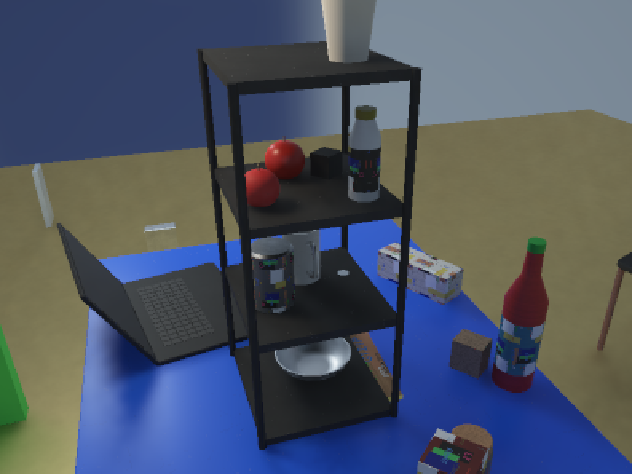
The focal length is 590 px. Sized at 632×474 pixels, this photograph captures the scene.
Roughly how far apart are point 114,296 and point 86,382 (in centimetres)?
20.0

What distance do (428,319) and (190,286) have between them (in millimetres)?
579

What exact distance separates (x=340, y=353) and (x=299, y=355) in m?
0.085

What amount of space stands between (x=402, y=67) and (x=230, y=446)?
0.665 m

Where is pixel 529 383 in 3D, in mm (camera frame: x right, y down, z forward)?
(402, 278, 1089)

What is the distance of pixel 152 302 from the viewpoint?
1.371 meters

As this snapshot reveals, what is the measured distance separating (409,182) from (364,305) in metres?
0.246

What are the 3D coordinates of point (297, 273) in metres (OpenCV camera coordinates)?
(-0.032, 0.067, 1.037)

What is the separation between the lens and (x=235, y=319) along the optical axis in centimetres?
130.1

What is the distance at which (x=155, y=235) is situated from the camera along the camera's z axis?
8.342 ft

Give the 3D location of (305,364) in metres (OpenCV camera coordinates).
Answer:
(-0.020, 0.253, 1.144)

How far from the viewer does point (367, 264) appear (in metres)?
1.548

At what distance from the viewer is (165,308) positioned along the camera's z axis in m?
1.345

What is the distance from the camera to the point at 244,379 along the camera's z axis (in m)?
1.114

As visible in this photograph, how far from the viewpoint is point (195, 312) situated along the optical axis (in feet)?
4.368

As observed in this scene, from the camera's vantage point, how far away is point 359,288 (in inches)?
40.70

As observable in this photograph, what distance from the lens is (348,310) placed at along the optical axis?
970 mm
